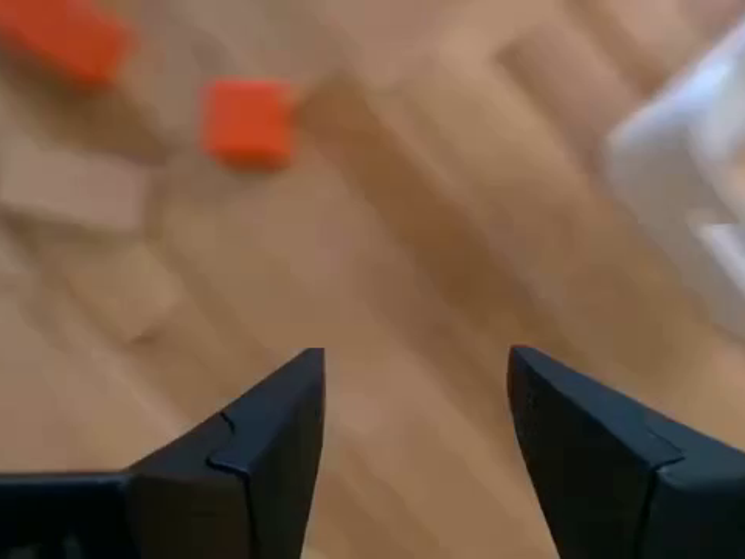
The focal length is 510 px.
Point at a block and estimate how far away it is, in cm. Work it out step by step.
Pixel: (249, 114)
Edge pixels: (205, 123), (289, 123)
Span in the image = 289 - 205 = 84 px
True span ≈ 3.4 cm
Distance from the camera = focal length * true span / span in the image = 510 * 3.4 / 84 = 20.6 cm
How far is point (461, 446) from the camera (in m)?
0.248
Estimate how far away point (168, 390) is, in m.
0.236
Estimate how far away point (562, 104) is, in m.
0.244
